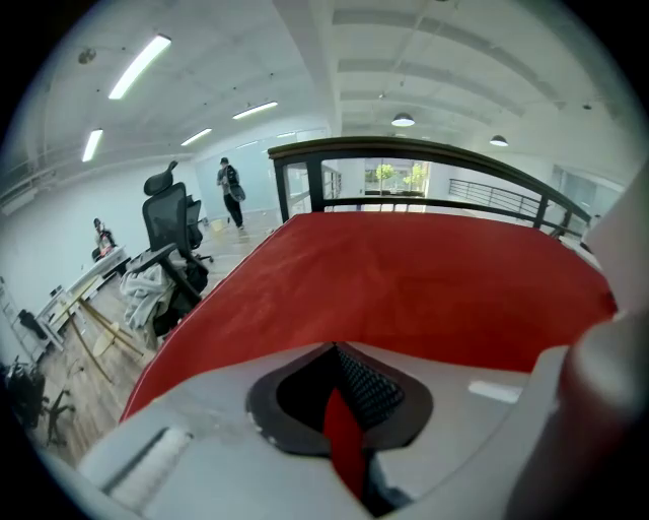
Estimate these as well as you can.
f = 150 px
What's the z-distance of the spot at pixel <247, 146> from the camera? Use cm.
406.1 cm.
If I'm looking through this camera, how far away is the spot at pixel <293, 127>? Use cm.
It's 378.4 cm away.
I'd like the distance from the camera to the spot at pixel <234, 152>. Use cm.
412.6 cm, roughly.
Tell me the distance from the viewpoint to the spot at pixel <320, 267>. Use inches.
9.3 in, roughly.
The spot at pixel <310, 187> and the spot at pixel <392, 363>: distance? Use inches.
Roughly 25.8 in.
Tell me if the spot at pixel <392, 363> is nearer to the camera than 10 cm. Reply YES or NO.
YES
